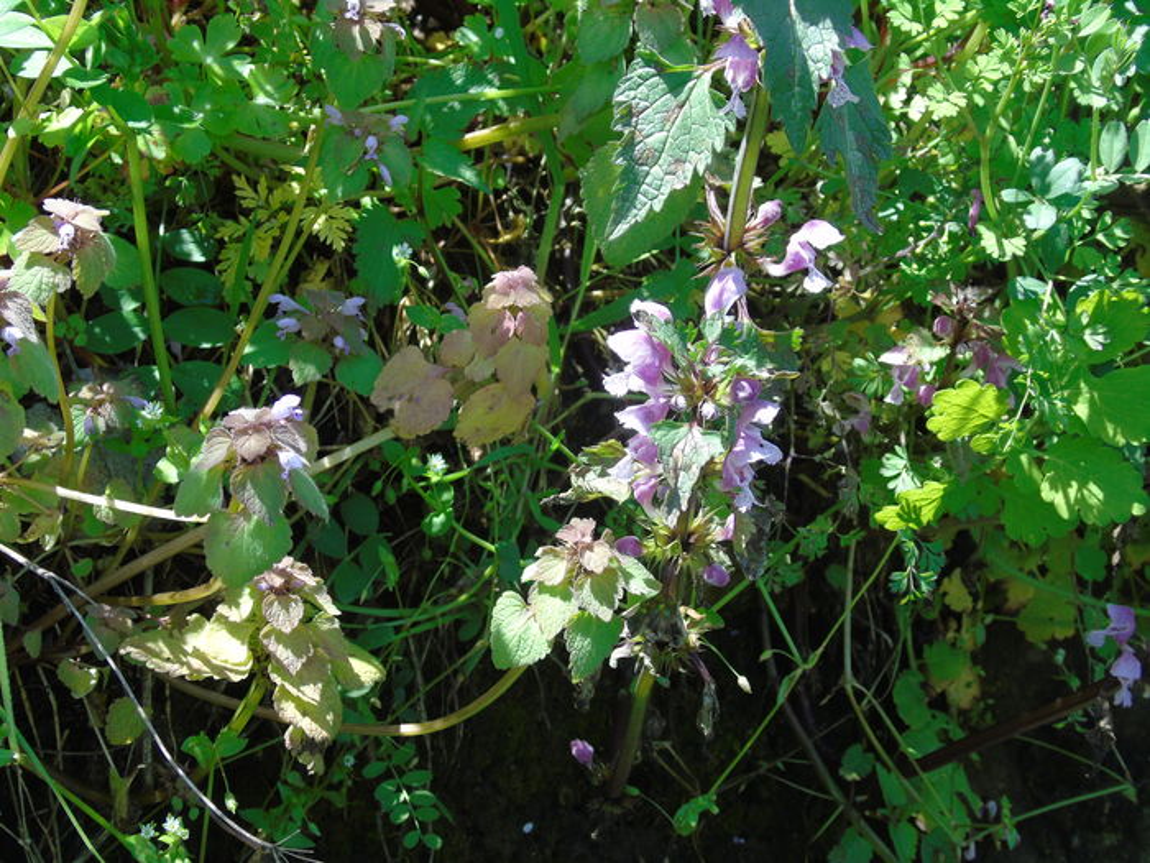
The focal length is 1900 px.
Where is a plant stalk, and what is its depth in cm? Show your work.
Position in the image: (631, 733)
Edges: (613, 798), (649, 669)
Size in pixels = √((649 − 613)² + (798 − 669)²) = 134 px
Real size ≈ 3.7 cm
Distance = focal length × real size ÷ size in pixels = 1900 × 3.7 ÷ 134 = 52.5 cm
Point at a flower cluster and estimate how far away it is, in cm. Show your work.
Position in the image: (687, 405)
Edges: (631, 306), (753, 503)
Size in pixels = √((753 − 631)² + (503 − 306)²) = 232 px
Real size ≈ 5.2 cm
Distance = focal length × real size ÷ size in pixels = 1900 × 5.2 ÷ 232 = 42.6 cm
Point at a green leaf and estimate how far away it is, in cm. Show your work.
Position in the image: (661, 138)
Edges: (611, 240), (685, 73)
Size in pixels = √((685 − 611)² + (240 − 73)²) = 183 px
Real size ≈ 4.1 cm
Distance = focal length × real size ÷ size in pixels = 1900 × 4.1 ÷ 183 = 42.6 cm
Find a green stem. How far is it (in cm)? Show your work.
Position in the image: (268, 281)
Edges: (199, 423), (321, 127)
Size in pixels = √((321 − 199)² + (423 − 127)²) = 320 px
Real size ≈ 8.4 cm
Distance = focal length × real size ÷ size in pixels = 1900 × 8.4 ÷ 320 = 49.9 cm
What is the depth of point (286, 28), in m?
0.505
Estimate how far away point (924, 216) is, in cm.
50.4
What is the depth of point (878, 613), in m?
0.601
